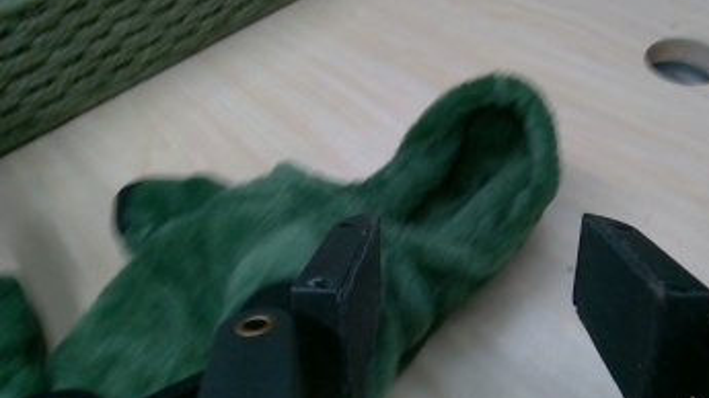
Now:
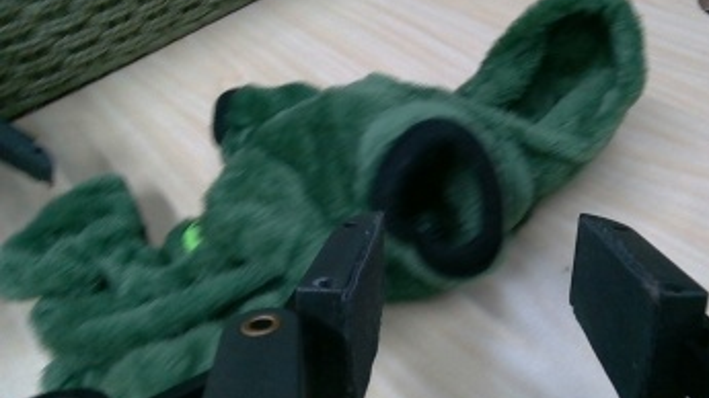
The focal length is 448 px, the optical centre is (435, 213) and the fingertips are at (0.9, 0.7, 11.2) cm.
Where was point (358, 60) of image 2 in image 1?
[290, 126]
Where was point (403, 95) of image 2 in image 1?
[295, 206]
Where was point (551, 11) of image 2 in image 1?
[462, 103]
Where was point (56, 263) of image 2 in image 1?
out of view
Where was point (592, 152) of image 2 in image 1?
[500, 263]
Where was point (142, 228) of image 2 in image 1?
[35, 334]
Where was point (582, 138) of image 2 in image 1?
[486, 252]
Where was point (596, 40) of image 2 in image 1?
[513, 130]
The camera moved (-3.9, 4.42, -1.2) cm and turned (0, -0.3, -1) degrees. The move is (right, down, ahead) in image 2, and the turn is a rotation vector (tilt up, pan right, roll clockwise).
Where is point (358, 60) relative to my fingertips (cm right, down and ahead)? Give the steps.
Same point in image 1: (290, 126)
Lens distortion: small
Corrected for the turn = (290, 126) rotated by (0, 0.3, 1) degrees = (294, 124)
Shift in x = 294 - 358 = -64 px
Pixels from centre = 294 - 435 = -141 px
Depth = (focal length * move right - pixels from centre * move ahead) / shift = (448 * (-3.9) - (-141) * (-1.2)) / (-64) = (-1747.2 - 169.2) / (-64) = -1916.4 / (-64) = 29.9 cm
Right of the camera = (x - centre x) * depth / focal length = (358 - 435) * 29.9 / 448 = -5.1 cm
Down from the camera = (y - centre y) * depth / focal length = (60 - 213) * 29.9 / 448 = -10.2 cm
From the fingertips = (right, down, depth) - fingertips = (-5.1, -10.2, 29.9) - (0.9, 0.7, 11.2) = (-6.0, -10.9, 18.7) cm
Between the fingers? no
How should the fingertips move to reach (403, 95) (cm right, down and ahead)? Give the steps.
Same point in image 1: (295, 206)
Lens distortion: small
Corrected for the turn = (295, 206) rotated by (0, 0.3, 1) degrees = (298, 204)
Shift in y = 204 - 95 = 109 px
Pixels from centre = 204 - 213 = -9 px
Depth = (focal length * move down - pixels from centre * move ahead) / shift = (448 * 4.42 - (-9) * (-1.2)) / 109 = (1980.16 - 10.8) / 109 = 1969.36 / 109 = 18.1 cm
Right of the camera = (x - centre x) * depth / focal length = (403 - 435) * 18.1 / 448 = -1.3 cm
Down from the camera = (y - centre y) * depth / focal length = (95 - 213) * 18.1 / 448 = -4.8 cm
From the fingertips = (right, down, depth) - fingertips = (-1.3, -4.8, 18.1) - (0.9, 0.7, 11.2) = (-2.2, -5.5, 6.9) cm
Between the fingers? no
